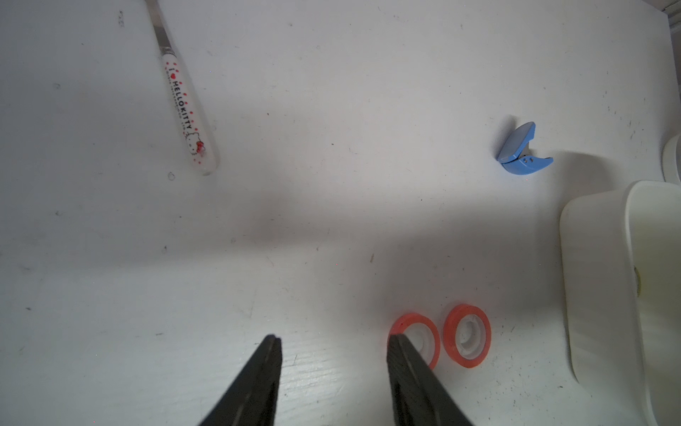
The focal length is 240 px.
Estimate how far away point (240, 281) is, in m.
0.178
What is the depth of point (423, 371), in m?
0.074
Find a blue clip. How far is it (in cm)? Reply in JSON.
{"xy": [526, 164], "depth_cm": 26.2}
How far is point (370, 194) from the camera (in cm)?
22.1
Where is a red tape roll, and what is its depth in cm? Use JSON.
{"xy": [412, 318], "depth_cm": 21.7}
